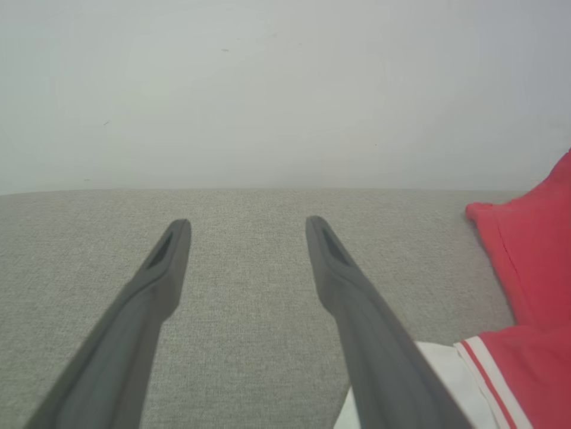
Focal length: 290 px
Q1. Would the surface at [422, 209] be more than 0.2m from the camera in this shot? Yes or no?
A1. Yes

Q2. How far off is the surface at [294, 171] from whoever took this picture in m?
A2. Approximately 0.565m

Q3. Measure the straight-line distance from the pale wall near [264, 90] to the surface at [422, 209]. I need it in m.
A3. Approximately 0.303m

